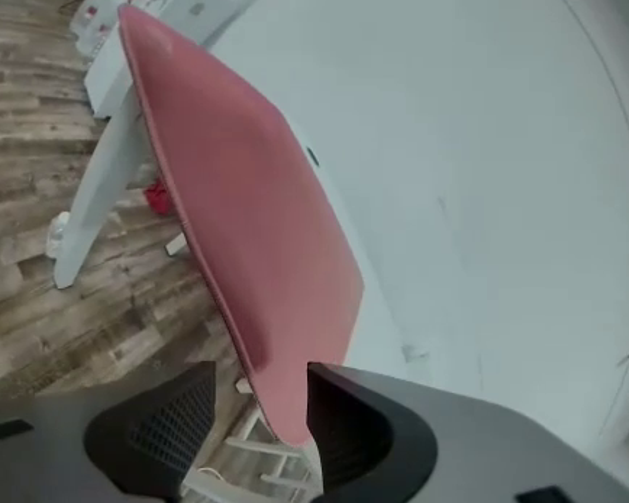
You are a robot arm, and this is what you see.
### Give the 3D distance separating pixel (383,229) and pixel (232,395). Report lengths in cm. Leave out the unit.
96.4

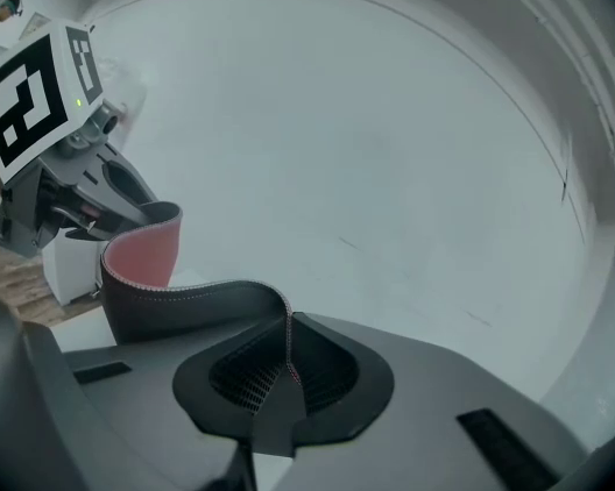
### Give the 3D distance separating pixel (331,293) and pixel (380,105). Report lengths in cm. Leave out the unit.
66.5

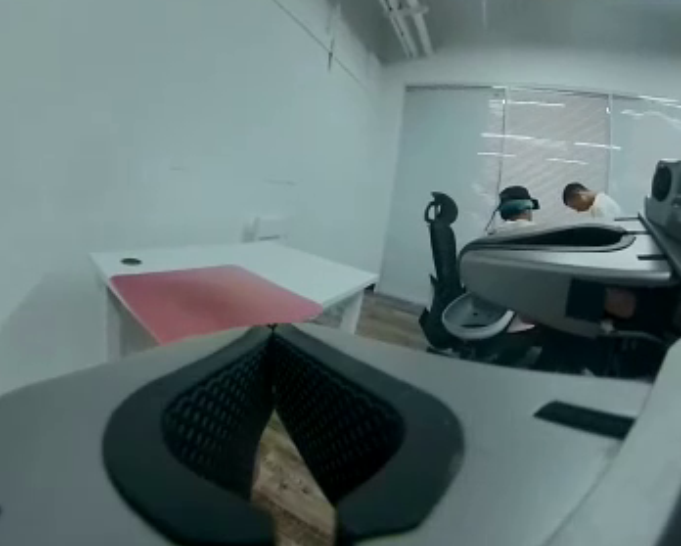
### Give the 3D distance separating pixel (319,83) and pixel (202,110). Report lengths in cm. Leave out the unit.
106.3

